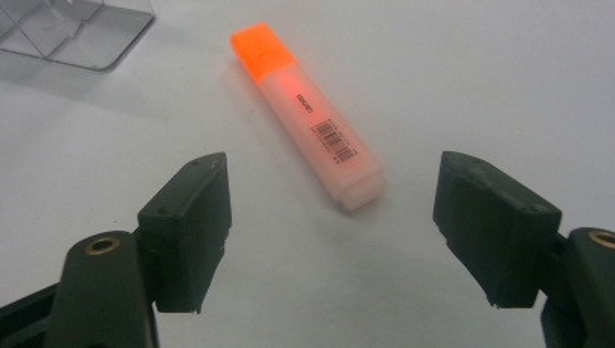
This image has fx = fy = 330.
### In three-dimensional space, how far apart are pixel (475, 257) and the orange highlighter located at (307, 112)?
Around 9.7 cm, point to point.

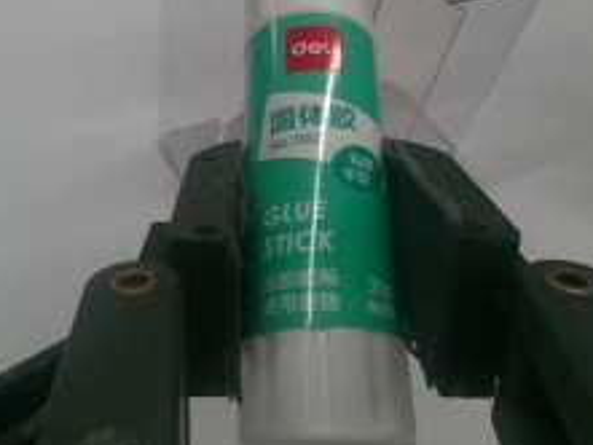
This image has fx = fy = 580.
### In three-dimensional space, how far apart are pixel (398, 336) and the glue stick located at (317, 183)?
Around 2.3 cm, point to point.

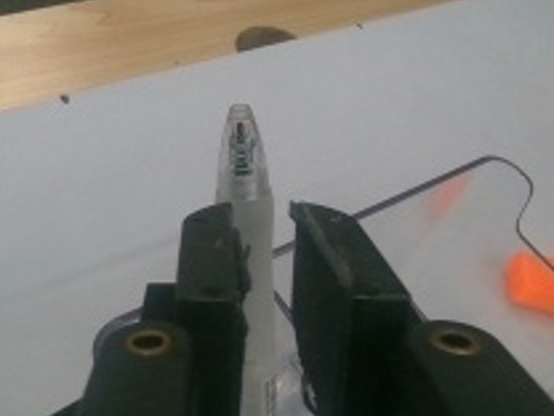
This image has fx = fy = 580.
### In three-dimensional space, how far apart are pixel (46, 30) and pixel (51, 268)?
Around 18.7 cm, point to point.

